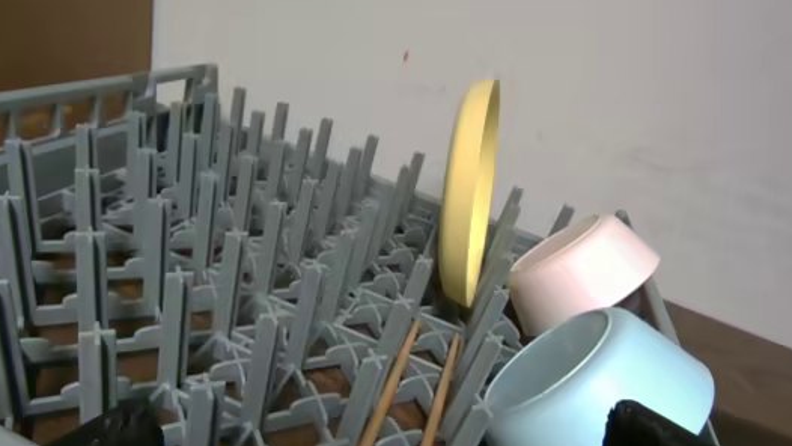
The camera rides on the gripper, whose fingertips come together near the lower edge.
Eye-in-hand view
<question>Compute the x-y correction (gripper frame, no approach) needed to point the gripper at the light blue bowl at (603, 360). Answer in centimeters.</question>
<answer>Right 10.2 centimeters, down 6.7 centimeters</answer>
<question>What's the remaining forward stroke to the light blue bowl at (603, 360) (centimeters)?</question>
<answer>10.6 centimeters</answer>
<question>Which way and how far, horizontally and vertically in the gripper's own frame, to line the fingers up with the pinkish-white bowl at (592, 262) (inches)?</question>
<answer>Right 5.9 inches, down 3.2 inches</answer>
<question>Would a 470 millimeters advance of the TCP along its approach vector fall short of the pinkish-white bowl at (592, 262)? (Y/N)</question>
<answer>N</answer>
